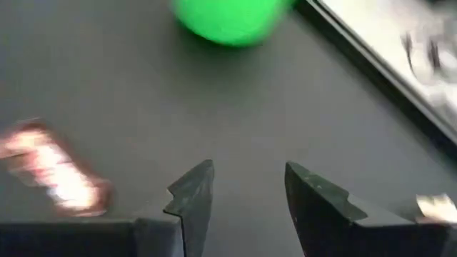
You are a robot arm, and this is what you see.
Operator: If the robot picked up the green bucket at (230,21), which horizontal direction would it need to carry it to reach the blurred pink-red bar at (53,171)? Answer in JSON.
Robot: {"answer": "left"}
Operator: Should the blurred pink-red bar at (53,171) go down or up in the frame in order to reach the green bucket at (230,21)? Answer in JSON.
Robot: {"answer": "up"}
